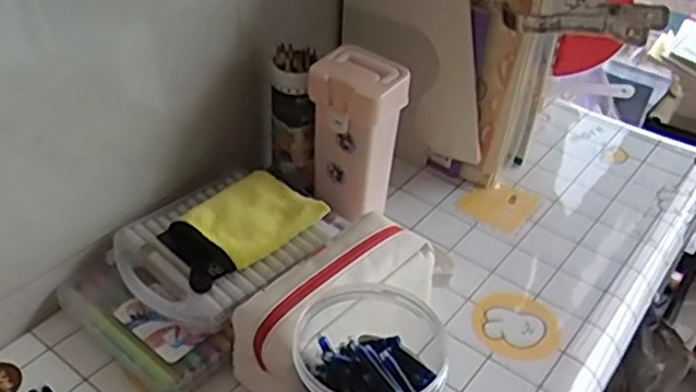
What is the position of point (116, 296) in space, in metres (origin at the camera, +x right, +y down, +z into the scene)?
(-0.206, 0.089, 0.614)

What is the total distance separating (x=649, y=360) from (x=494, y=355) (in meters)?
0.306

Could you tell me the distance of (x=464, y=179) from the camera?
32.95 inches

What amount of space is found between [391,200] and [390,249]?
7.45 inches

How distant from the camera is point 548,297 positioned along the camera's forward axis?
27.35 inches

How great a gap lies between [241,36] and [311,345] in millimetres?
326

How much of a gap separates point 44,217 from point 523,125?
0.512m

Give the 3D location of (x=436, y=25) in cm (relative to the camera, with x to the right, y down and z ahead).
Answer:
(9.2, -17.6, 73.2)

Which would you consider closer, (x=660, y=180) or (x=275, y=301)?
(x=275, y=301)

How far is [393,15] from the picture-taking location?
0.756m

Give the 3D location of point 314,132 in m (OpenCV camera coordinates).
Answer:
(-0.034, -0.064, 0.712)

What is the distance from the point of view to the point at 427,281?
2.046 feet

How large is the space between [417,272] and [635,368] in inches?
14.38

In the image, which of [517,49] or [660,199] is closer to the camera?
[517,49]

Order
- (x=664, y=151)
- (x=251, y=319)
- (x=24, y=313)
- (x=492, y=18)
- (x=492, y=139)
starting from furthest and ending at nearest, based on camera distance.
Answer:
1. (x=664, y=151)
2. (x=492, y=139)
3. (x=492, y=18)
4. (x=24, y=313)
5. (x=251, y=319)

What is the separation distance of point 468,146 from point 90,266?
0.426m

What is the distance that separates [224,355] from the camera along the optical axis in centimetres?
58.7

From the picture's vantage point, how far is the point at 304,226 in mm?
654

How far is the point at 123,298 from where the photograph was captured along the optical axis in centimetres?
61.4

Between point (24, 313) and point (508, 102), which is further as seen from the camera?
point (508, 102)

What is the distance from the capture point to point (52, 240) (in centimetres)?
60.7

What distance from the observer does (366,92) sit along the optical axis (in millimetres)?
634

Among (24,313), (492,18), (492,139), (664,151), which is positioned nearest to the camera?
(24,313)
